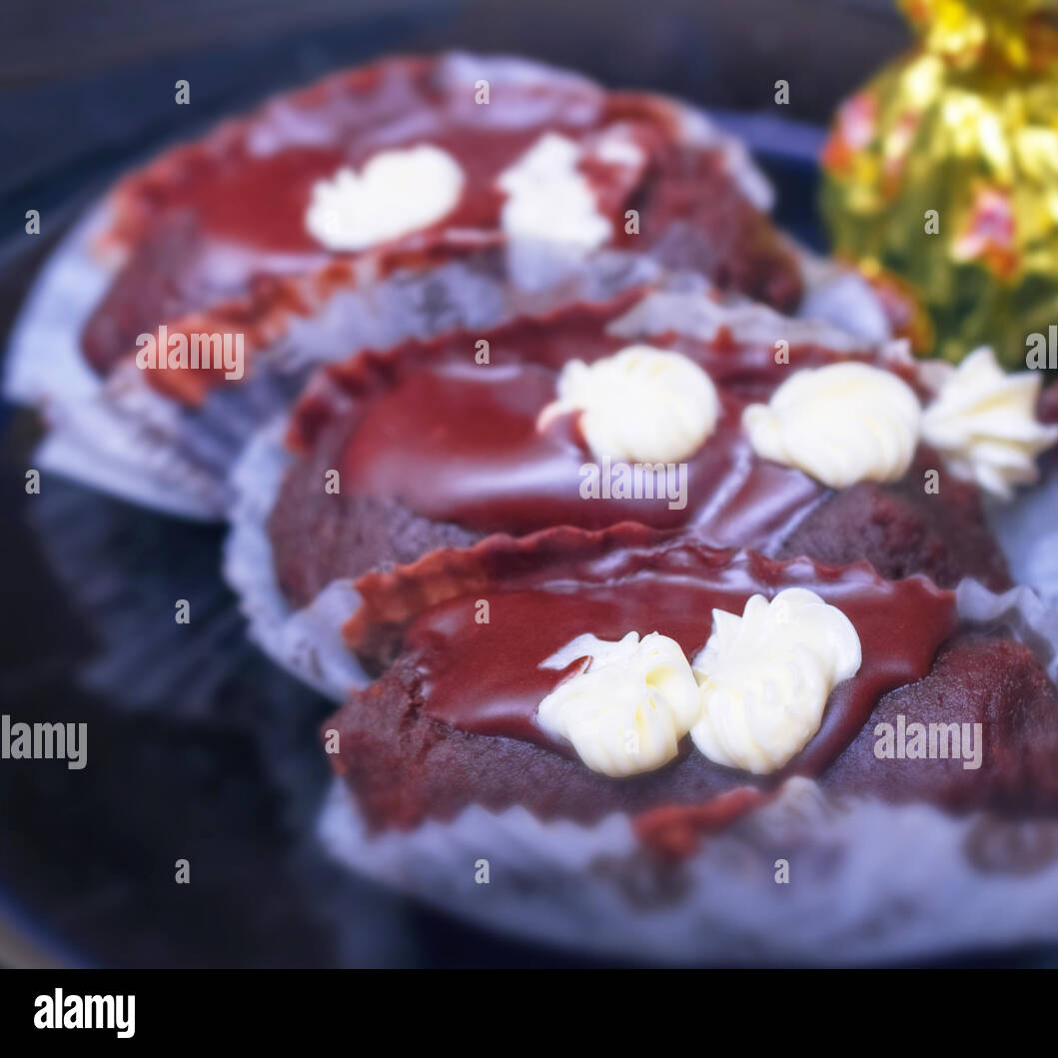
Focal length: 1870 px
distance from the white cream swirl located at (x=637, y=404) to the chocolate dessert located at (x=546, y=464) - 0.4 inches
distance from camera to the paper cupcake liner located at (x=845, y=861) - 5.6 inches
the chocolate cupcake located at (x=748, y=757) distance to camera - 5.8 inches
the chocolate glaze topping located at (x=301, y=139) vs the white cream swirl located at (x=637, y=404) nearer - the white cream swirl
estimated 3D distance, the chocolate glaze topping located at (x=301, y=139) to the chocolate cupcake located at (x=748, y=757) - 4.2 inches
